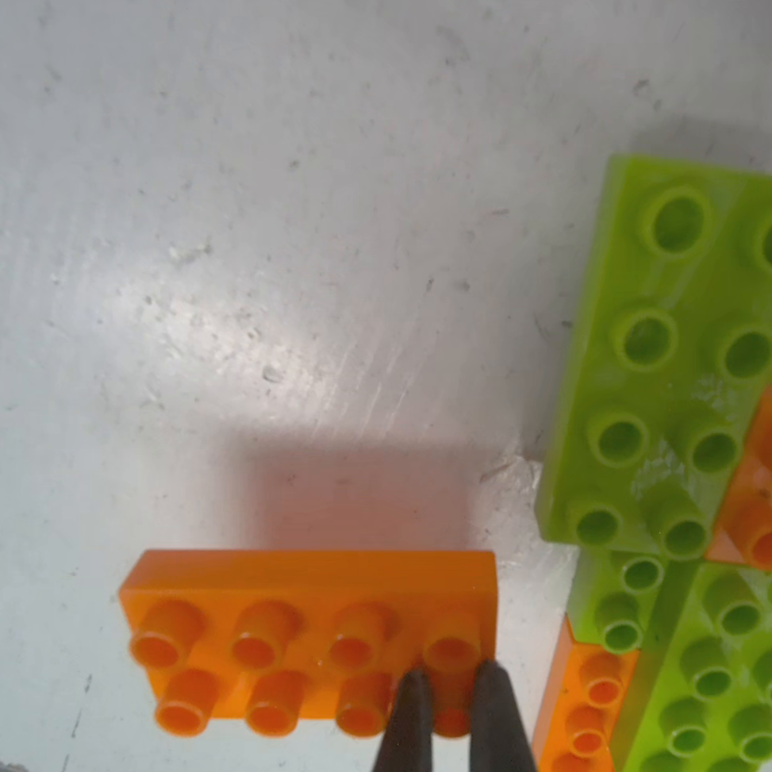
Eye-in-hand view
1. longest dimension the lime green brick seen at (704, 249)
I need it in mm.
Around 64 millimeters.
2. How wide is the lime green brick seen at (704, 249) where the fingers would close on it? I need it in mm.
Around 33 millimeters.
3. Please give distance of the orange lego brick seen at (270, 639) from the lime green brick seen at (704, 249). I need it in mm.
Around 92 millimeters.
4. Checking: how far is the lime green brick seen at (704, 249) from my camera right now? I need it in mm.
Around 84 millimeters.
